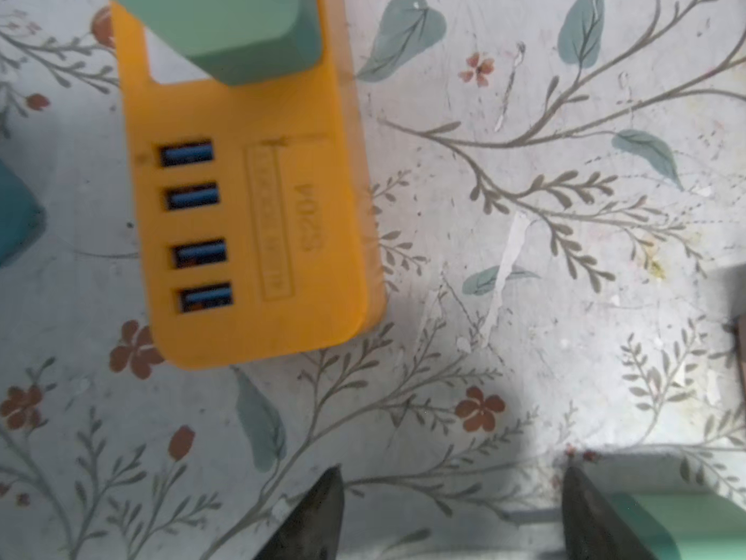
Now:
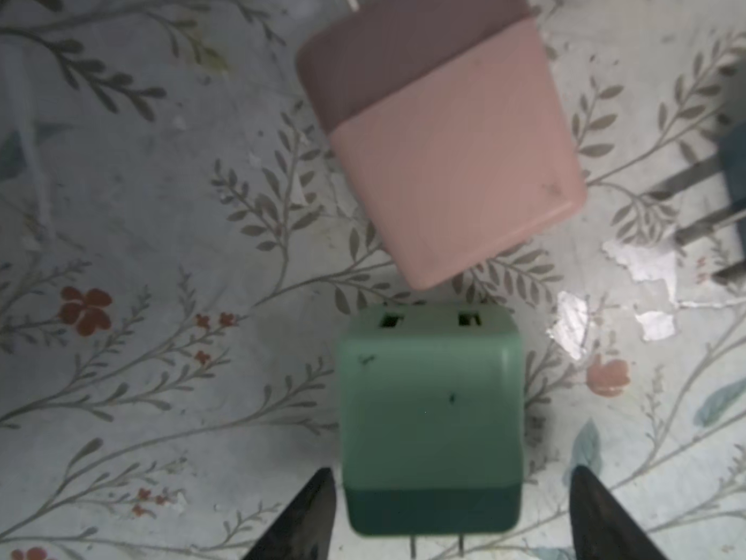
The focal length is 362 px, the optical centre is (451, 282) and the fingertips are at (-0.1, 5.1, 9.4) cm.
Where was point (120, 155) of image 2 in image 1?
[564, 306]
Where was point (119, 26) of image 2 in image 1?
[601, 228]
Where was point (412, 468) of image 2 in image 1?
out of view
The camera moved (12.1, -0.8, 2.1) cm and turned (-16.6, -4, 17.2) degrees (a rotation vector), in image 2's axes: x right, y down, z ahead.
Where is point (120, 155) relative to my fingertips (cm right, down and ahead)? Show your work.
In image 1: (564, 306)
Lens distortion: small
Without the rotation = (564, 306) rotated by (16.6, 4, -17.2) degrees = (583, 159)
Disparity in x = 583 - 120 = 463 px
Pixels from centre = 583 - 451 = 132 px
Depth = (focal length * move right - pixels from centre * move ahead) / disparity = (362 * 12.1 - 132 * 2.1) / 463 = (4380.2 - 277.2) / 463 = 4103 / 463 = 8.9 cm
Right of the camera ≈ -8.1 cm
Down from the camera ≈ -2.9 cm
Offset = (right, down, depth) - fingertips = (-8.1, -2.9, 8.9) - (-0.1, 5.1, 9.4) = (-8.0, -8.0, -0.5) cm
Between the fingers? no
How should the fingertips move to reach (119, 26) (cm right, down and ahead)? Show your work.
In image 1: (601, 228)
Lens distortion: small
Without the rotation = (601, 228) rotated by (16.6, 4, -17.2) degrees = (607, 55)
Disparity in x = 607 - 119 = 488 px
Pixels from centre = 607 - 451 = 156 px
Depth = (focal length * move right - pixels from centre * move ahead) / disparity = (362 * 12.1 - 156 * 2.1) / 488 = (4380.2 - 327.6) / 488 = 4052.6 / 488 = 8.3 cm
Right of the camera ≈ -7.7 cm
Down from the camera ≈ -5.5 cm
Offset = (right, down, depth) - fingertips = (-7.7, -5.5, 8.3) - (-0.1, 5.1, 9.4) = (-7.6, -10.6, -1.1) cm
Between the fingers? no
